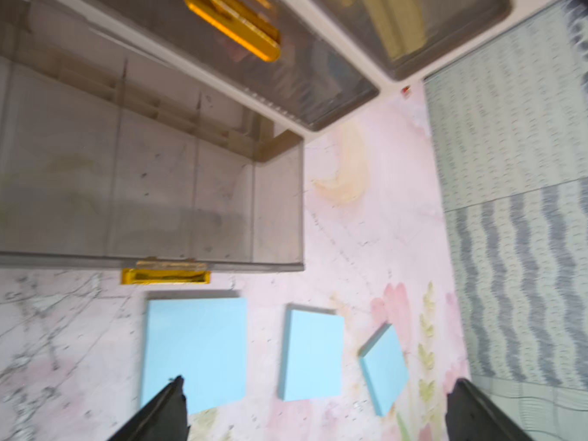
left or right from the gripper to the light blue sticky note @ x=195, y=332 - left
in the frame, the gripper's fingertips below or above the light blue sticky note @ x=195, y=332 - below
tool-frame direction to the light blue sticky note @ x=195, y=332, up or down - down
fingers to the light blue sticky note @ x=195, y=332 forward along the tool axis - 0.105 m
